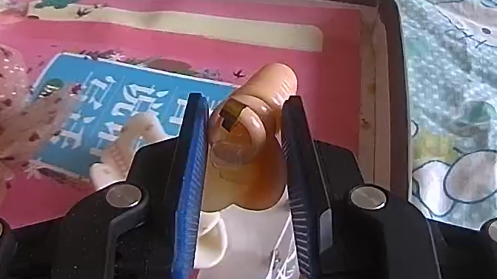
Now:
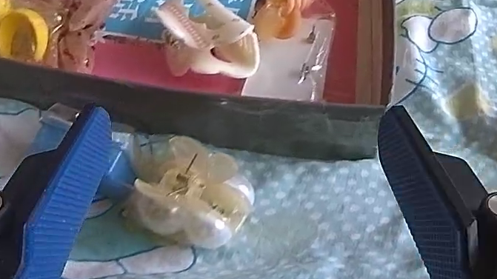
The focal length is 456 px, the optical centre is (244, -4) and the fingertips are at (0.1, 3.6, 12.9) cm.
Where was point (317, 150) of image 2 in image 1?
out of view
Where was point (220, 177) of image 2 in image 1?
out of view
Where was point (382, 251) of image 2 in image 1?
out of view
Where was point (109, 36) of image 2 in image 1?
[46, 170]
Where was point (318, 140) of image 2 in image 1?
out of view
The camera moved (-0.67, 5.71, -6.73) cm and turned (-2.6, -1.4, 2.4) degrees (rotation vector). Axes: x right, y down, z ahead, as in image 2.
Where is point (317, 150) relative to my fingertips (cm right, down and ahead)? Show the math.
In image 1: out of view, so can't triangulate
Estimated depth ≈ 19.2 cm
Right of the camera ≈ 3.2 cm
Down from the camera ≈ 6.8 cm
Offset = (right, down, depth) − fingertips = (3.2, 6.8, 19.2) − (0.1, 3.6, 12.9) = (3.1, 3.2, 6.3) cm
Would closing now pinch that exact spot? no
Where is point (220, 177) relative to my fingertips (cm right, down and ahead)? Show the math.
In image 1: out of view, so can't triangulate
Estimated depth ≈ 16.1 cm
Right of the camera ≈ -0.9 cm
Down from the camera ≈ 6.8 cm
Offset = (right, down, depth) − fingertips = (-0.9, 6.8, 16.1) − (0.1, 3.6, 12.9) = (-1.0, 3.2, 3.2) cm
Would closing now pinch that exact spot? no
